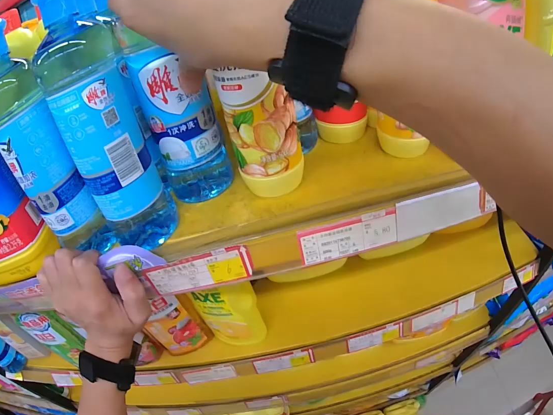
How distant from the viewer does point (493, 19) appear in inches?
6.76

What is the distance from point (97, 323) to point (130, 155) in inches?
6.06

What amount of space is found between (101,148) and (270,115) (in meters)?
0.125

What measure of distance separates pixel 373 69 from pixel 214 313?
0.365 metres

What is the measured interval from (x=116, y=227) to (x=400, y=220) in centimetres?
25.8

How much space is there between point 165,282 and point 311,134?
8.01 inches

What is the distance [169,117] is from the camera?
232 mm

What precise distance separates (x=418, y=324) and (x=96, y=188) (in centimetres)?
48.0

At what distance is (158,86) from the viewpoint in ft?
0.702

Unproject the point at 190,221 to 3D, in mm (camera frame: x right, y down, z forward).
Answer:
(-77, 13, 270)

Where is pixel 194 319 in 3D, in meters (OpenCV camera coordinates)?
(-0.119, 0.163, 0.418)

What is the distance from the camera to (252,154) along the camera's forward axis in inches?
9.55

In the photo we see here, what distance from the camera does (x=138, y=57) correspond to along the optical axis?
19.9 centimetres

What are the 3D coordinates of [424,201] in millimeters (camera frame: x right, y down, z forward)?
(128, -5, 248)

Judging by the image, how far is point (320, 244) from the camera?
10.11 inches

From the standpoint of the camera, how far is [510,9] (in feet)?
0.543

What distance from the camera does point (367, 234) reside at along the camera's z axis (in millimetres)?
257

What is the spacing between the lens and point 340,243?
0.258m
